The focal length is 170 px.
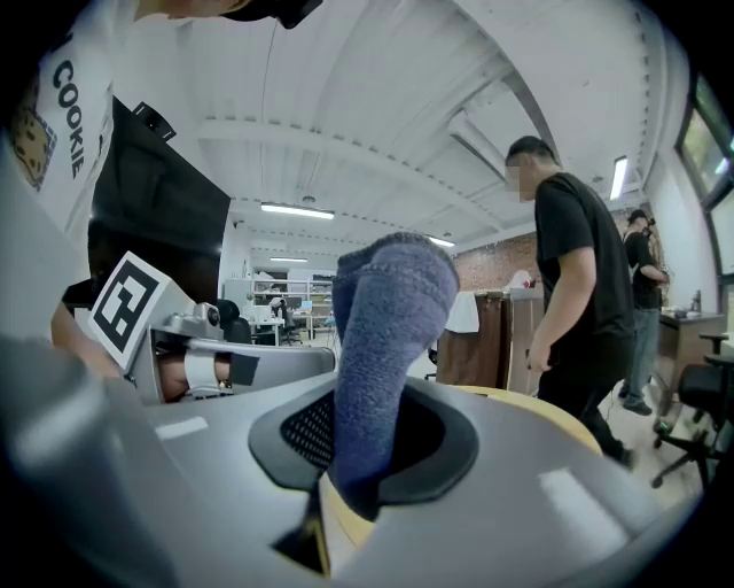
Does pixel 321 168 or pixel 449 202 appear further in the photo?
pixel 449 202

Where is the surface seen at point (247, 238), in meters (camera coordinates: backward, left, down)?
(-3.706, 3.051, -1.236)

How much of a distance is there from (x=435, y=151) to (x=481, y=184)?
114.7 centimetres

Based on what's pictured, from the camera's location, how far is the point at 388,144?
173.2cm

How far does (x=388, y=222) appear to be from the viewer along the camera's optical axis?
150.48 inches

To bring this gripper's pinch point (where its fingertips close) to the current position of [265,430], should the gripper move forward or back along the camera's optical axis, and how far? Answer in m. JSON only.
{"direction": "back", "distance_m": 0.064}

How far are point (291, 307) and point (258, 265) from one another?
5.655ft

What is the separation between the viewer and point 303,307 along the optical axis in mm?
4775

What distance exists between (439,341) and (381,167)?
212.6cm

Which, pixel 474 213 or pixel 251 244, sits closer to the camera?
pixel 474 213

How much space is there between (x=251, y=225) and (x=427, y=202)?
3.926m

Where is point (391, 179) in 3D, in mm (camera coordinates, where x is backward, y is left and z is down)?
(-2412, -342, -1671)

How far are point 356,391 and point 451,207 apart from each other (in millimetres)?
3809

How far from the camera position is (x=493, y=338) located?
2.936 feet

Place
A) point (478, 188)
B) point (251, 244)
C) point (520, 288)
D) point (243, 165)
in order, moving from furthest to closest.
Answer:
point (251, 244)
point (478, 188)
point (243, 165)
point (520, 288)

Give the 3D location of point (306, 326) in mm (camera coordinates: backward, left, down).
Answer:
(-4845, 1840, 1141)

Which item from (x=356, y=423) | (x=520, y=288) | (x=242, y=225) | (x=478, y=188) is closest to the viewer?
(x=356, y=423)

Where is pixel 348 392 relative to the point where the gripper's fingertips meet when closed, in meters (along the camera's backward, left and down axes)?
(0.045, 0.001, -0.012)

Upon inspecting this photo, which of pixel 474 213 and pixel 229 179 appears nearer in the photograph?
pixel 229 179

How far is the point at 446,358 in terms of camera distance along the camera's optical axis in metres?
1.073

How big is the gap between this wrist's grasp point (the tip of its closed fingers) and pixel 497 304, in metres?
1.108

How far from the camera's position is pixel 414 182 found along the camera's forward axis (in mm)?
2225

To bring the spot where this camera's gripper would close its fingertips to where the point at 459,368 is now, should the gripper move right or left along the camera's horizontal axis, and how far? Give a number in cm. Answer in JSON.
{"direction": "right", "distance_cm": 57.2}

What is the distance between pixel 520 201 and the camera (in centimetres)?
240.4

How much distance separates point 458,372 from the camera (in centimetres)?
96.5

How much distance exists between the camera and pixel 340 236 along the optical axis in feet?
14.799

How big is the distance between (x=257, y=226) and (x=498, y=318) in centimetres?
470.4
